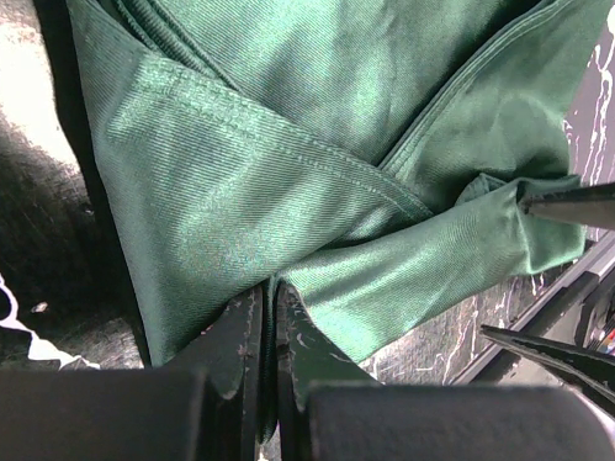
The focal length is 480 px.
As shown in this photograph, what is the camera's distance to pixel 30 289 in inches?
4.21

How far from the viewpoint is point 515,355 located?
349mm

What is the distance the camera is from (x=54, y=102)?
0.099 m

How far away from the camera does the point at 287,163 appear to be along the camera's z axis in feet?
0.448

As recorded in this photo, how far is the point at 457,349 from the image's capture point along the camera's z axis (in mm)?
277

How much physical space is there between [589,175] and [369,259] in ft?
0.789

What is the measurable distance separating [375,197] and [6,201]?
0.113 metres

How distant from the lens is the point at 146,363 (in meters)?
0.136

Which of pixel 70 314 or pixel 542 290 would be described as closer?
pixel 70 314

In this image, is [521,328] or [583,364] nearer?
[583,364]

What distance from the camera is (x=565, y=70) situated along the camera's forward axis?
9.01 inches

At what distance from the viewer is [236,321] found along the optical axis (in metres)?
0.107

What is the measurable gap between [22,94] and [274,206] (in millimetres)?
69

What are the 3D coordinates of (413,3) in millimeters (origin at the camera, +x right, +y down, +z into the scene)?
(36, -77, 164)

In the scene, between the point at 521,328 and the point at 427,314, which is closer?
the point at 427,314

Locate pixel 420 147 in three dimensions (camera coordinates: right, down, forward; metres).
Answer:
(0.043, -0.032, 0.188)

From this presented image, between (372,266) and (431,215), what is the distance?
45 millimetres

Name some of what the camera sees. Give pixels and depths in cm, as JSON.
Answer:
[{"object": "napkin", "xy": [289, 79], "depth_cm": 14.1}]
